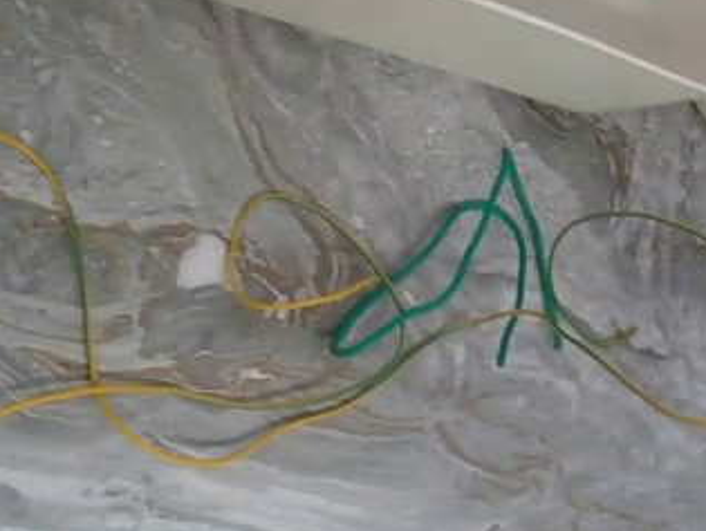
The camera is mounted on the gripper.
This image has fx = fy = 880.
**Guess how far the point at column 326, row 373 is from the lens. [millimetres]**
296 mm

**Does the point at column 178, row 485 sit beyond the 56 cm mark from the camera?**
no

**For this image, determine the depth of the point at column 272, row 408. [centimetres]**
28.5 cm

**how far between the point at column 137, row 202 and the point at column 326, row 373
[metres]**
0.083 m

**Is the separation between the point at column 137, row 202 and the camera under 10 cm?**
no

